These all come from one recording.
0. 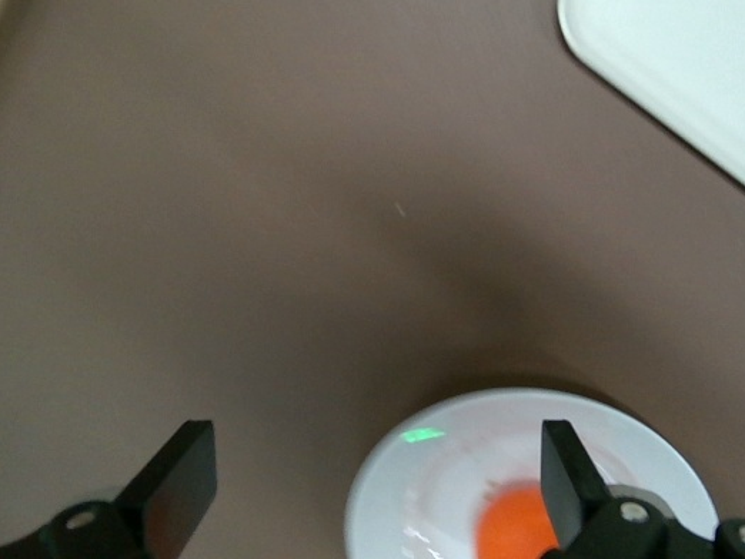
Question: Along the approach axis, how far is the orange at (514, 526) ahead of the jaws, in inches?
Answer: 7.4

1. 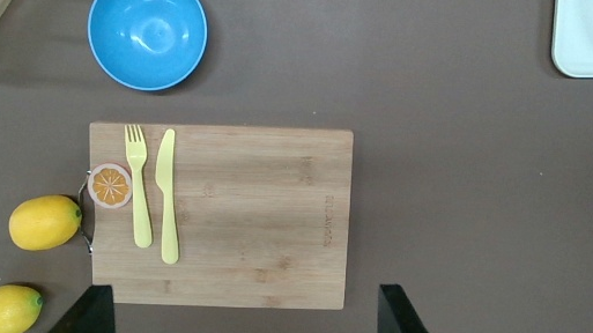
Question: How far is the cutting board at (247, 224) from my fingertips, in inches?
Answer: 16.3

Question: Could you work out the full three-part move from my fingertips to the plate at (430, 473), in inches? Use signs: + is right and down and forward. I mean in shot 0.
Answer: +0.8, +4.7, +7.4

